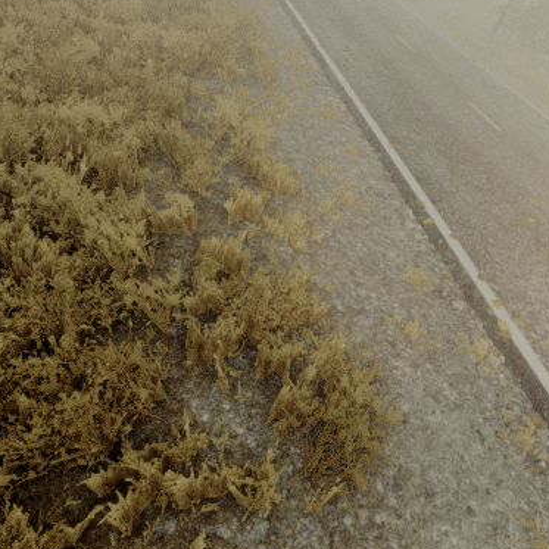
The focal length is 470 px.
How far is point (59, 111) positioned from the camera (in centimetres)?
536

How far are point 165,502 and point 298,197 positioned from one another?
3833mm

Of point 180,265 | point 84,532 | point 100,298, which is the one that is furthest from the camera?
point 180,265

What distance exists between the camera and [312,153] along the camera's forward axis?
7132mm

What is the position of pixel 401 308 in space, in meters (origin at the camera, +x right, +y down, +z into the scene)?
(1.40, 0.35, 5.08)

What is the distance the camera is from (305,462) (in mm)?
3626

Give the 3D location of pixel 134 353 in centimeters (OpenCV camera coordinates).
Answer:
(-84, 47, 320)

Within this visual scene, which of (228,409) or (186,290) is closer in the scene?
(228,409)

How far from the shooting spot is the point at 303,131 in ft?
25.0

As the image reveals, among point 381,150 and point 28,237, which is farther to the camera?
point 381,150

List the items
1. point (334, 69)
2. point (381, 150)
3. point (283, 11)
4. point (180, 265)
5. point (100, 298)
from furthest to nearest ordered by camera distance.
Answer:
1. point (283, 11)
2. point (334, 69)
3. point (381, 150)
4. point (180, 265)
5. point (100, 298)

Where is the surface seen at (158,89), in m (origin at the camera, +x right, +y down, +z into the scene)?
(-1.62, -2.67, 6.72)

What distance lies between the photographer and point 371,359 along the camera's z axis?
4460mm

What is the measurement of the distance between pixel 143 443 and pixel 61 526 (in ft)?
2.41

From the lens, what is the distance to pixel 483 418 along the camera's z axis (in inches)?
169

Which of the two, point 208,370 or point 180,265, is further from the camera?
point 180,265

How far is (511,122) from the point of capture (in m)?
10.7

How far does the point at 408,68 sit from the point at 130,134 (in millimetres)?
8898

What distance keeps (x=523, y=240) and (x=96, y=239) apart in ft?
18.3

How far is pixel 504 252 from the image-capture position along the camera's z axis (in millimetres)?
6110

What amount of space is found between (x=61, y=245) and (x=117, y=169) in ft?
4.67

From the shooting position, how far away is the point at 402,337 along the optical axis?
4.76 m

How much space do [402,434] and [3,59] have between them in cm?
682
